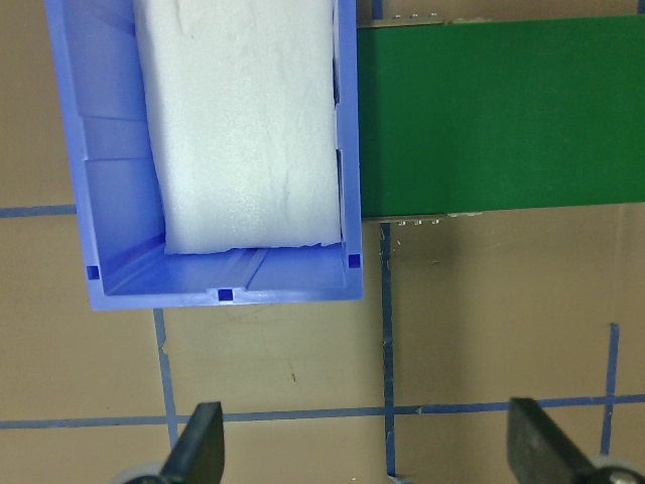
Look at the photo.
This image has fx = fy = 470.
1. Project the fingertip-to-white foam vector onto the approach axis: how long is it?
27.1 centimeters
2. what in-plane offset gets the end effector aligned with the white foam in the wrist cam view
Left by 9.1 centimeters, up by 17.3 centimeters
